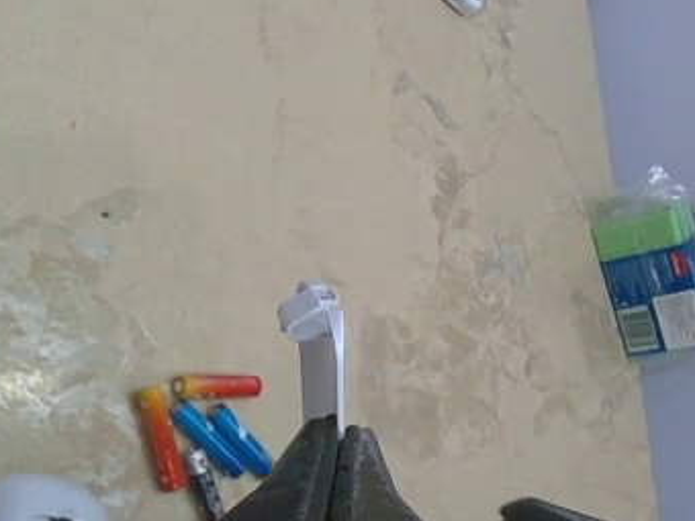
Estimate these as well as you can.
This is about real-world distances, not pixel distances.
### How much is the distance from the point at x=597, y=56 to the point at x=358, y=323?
About 54.2 cm.

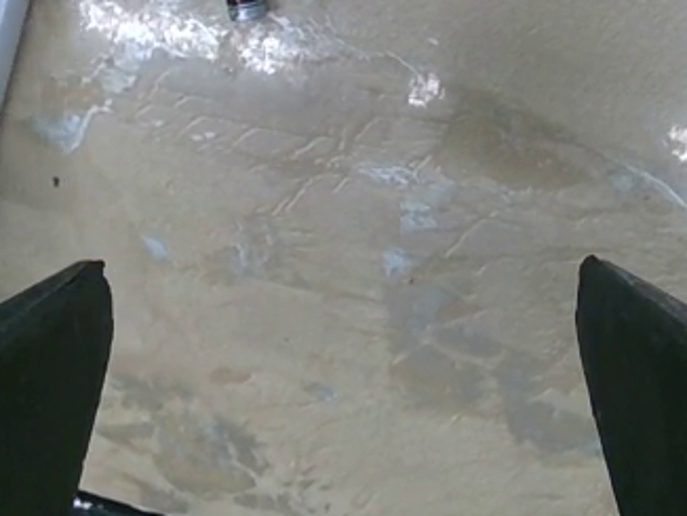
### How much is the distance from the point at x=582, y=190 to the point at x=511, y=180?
About 1.9 cm.

